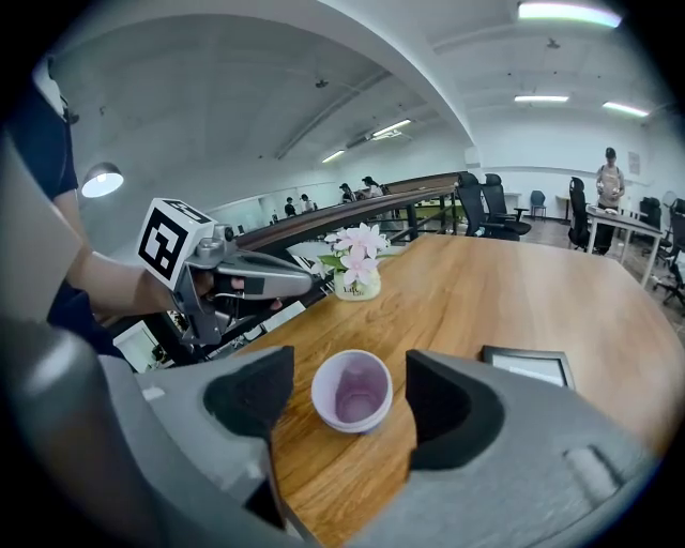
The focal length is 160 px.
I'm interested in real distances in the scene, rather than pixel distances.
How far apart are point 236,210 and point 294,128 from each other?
326.7 cm

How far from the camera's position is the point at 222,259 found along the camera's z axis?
0.482 ft

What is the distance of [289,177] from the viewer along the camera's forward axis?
214.82 inches

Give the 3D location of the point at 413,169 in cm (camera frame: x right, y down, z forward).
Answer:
(227.0, -337.6, 473.0)

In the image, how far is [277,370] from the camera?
0.068 metres

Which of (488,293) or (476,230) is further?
(476,230)

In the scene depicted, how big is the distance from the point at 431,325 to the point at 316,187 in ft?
21.910

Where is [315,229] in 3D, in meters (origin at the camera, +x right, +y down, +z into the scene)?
(-0.104, -0.133, 0.525)

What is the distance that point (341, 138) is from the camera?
15.345 ft

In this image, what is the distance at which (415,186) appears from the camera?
4.887 metres

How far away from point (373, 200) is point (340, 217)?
0.228 m

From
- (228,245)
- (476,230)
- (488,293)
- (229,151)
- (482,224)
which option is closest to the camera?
(228,245)

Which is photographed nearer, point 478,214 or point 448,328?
point 448,328

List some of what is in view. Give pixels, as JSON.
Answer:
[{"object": "pale purple cup", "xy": [352, 391]}]

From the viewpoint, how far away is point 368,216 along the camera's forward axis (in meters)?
0.706

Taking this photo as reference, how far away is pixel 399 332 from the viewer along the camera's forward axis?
0.291 m

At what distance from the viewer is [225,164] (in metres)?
3.844

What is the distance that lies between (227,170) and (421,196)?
585.9cm
